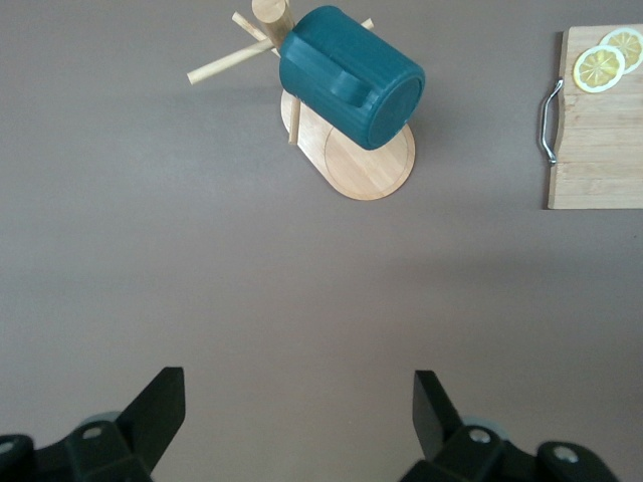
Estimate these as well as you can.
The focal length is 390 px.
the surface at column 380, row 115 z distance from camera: 0.295 metres
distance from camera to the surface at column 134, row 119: 0.581 metres
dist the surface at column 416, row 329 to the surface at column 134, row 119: 0.536 metres
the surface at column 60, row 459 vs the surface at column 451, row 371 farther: the surface at column 451, row 371
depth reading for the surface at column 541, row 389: 0.609 metres
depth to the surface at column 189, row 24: 0.552 metres
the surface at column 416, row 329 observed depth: 0.606 metres
